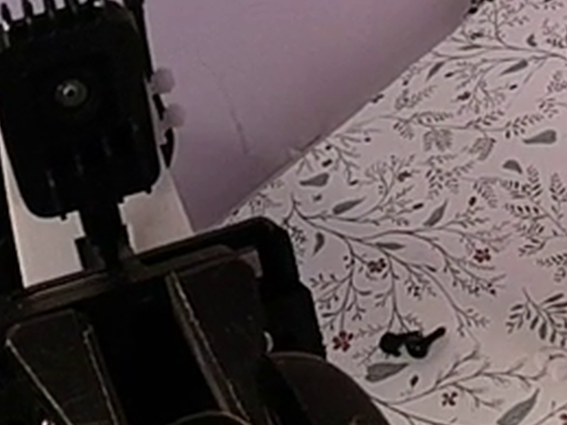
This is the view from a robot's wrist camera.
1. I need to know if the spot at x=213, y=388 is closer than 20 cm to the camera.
Yes.
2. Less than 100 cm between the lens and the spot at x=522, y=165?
Yes.
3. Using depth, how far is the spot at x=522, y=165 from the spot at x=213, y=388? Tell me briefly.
I'd say 51.1 cm.
